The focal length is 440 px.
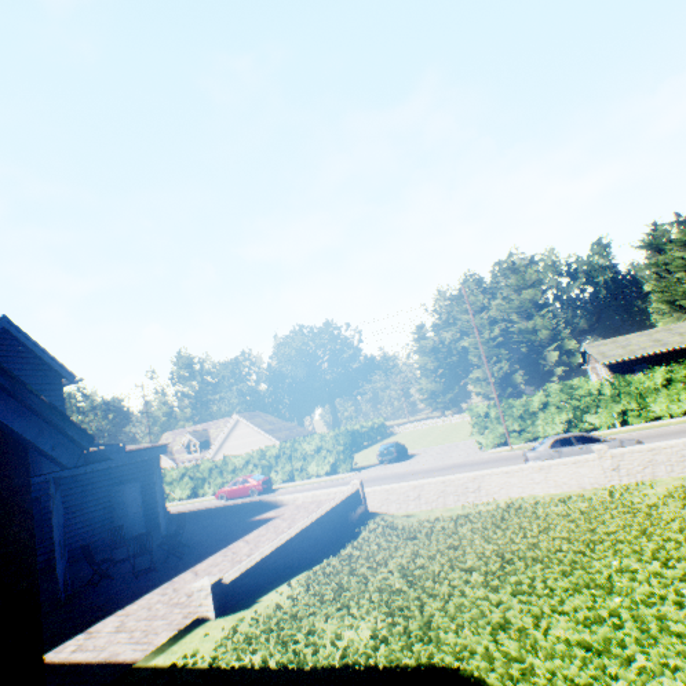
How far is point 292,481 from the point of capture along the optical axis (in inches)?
1577

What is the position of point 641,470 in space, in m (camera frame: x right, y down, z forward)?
(10.77, 4.65, 17.29)

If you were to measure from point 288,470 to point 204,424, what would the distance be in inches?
927

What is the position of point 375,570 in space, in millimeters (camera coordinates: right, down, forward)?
(637, 4854, 9604)

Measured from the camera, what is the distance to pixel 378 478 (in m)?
31.1

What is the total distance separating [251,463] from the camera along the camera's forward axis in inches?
1578

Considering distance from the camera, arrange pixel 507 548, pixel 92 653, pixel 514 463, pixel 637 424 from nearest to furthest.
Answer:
pixel 92 653, pixel 507 548, pixel 514 463, pixel 637 424

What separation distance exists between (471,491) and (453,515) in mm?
2843

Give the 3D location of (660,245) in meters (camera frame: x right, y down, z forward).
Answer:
(55.91, -17.31, 83.52)

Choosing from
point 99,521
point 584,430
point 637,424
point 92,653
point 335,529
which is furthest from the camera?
point 584,430

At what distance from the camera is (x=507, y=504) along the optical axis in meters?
16.9

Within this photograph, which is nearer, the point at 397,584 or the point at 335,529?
the point at 397,584

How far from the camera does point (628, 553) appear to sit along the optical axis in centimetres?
808

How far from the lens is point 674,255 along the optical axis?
261ft

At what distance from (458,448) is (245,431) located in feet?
81.8

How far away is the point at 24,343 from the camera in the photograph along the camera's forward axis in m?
15.8

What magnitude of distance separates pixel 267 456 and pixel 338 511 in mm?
25727

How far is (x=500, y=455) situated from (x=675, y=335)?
26.8 meters

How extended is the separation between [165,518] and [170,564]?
246 cm

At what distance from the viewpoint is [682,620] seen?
18.2 feet

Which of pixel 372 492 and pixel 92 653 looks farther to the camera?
pixel 372 492

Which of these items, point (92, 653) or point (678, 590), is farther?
point (92, 653)

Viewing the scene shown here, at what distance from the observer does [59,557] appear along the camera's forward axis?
11.0 metres
